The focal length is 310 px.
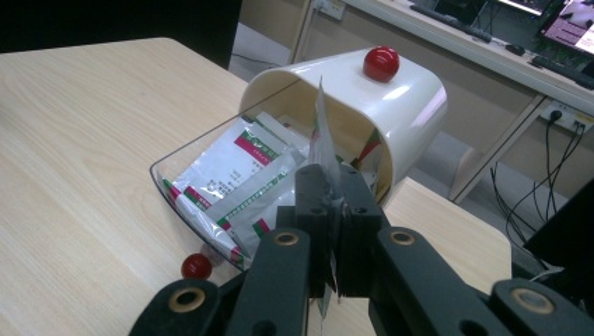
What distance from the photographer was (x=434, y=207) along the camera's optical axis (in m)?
0.48

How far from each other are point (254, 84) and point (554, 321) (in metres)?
0.20

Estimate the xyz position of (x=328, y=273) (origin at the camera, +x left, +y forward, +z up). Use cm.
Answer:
(-0.9, 8.5, -2.9)

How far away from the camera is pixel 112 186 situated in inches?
13.52

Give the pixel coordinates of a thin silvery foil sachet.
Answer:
[322, 140]

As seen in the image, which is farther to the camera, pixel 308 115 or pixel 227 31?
pixel 227 31

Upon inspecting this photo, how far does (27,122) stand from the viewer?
15.07 inches

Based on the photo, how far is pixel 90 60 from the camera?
0.52 meters

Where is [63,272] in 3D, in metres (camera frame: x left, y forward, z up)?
(0.202, 0.263, -0.090)

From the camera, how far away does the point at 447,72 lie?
55.24 inches

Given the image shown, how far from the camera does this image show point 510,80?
1.29 metres

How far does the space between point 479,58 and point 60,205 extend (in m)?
1.51

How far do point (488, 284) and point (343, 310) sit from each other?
0.22 metres

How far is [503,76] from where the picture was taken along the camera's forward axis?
1.30 meters

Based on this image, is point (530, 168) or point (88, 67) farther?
point (530, 168)

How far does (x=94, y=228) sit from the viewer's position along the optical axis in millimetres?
300

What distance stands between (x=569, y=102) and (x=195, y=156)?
155.3 cm

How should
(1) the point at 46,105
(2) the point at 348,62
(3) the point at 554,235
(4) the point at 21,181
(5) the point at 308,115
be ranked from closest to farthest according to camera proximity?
1. (2) the point at 348,62
2. (5) the point at 308,115
3. (4) the point at 21,181
4. (1) the point at 46,105
5. (3) the point at 554,235
